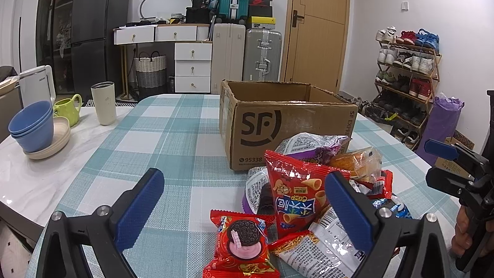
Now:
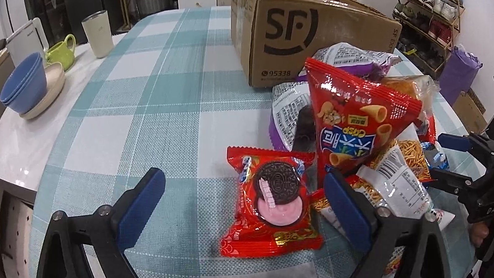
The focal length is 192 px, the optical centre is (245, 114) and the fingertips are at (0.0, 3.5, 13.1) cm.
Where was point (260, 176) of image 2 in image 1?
[232, 228]
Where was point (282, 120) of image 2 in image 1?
[250, 193]
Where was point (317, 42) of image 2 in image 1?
[282, 134]
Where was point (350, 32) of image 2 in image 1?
[308, 123]
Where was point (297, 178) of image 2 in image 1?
[259, 231]
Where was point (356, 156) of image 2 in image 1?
[302, 214]
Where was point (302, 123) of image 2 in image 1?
[266, 196]
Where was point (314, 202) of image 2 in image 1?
[274, 249]
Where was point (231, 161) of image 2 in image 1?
[213, 220]
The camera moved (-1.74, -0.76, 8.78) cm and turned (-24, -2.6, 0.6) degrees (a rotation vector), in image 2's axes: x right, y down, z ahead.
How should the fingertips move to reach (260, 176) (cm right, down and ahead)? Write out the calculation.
Match in image 1: (232, 228)
Lens distortion: too large to triangulate
Depth by eye ≈ 15.2 cm
Right of the camera ≈ 1.3 cm
Down from the camera ≈ 5.1 cm
Offset = (right, down, depth) - fingertips = (1.3, 5.1, 15.2) - (0.0, 3.5, 13.1) = (1.3, 1.6, 2.1) cm
Between the fingers? no
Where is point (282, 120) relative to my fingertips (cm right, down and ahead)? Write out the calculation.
Match in image 1: (250, 193)
Lens distortion: small
Without the rotation = (250, 193) rotated by (24, 2.6, -0.6) degrees = (259, 108)
Parallax in x = 259 - 282 = -23 px
Pixels from centre = 259 - 245 = 14 px
Depth = (focal length * move right - pixels from centre * move ahead) / parallax = (192 * (-1.74) - 14 * 8.78) / (-23) = (-334.08 - 122.92) / (-23) = -457 / (-23) = 19.9 cm
Right of the camera = (x - centre x) * depth / focal length = (282 - 245) * 19.9 / 192 = 3.8 cm
Down from the camera = (y - centre y) * depth / focal length = (120 - 114) * 19.9 / 192 = 0.6 cm
Offset = (right, down, depth) - fingertips = (3.8, 0.6, 19.9) - (0.0, 3.5, 13.1) = (3.8, -2.9, 6.8) cm
Between the fingers? no
